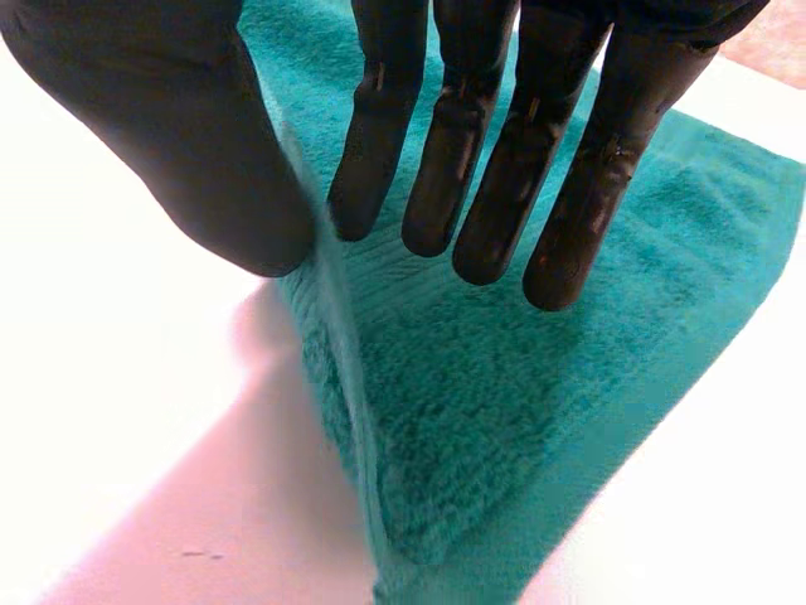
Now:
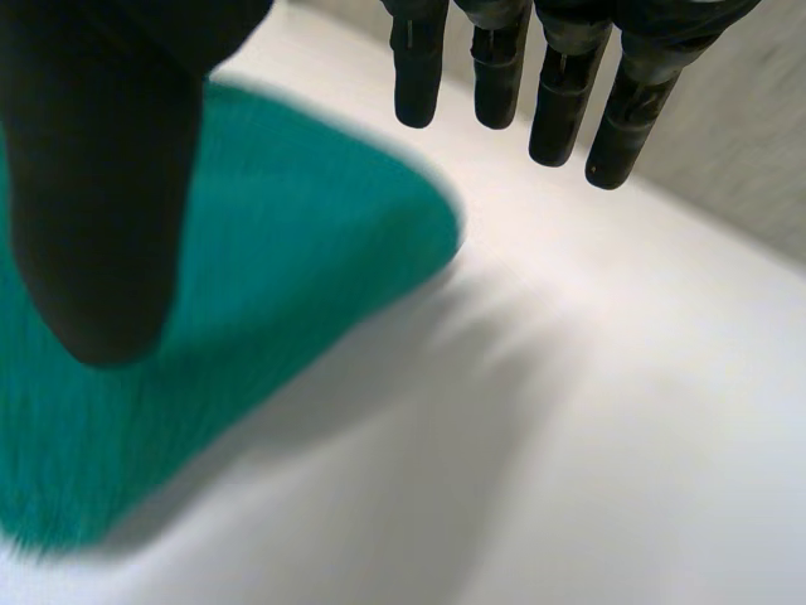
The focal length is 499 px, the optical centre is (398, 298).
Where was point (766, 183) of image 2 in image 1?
out of view
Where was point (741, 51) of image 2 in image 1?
out of view
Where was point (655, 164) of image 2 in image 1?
out of view
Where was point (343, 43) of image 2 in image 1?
out of view
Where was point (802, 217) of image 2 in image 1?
out of view
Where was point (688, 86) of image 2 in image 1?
out of view
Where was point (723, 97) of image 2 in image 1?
out of view
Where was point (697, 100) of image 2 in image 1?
out of view
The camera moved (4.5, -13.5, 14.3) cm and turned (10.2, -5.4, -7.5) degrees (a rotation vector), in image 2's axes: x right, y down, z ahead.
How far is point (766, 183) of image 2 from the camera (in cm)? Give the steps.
In image 1: out of view, so can't triangulate
Estimated depth ≈ 48.0 cm
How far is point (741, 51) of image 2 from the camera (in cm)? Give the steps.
In image 1: out of view, so can't triangulate
Estimated depth ≈ 46.4 cm
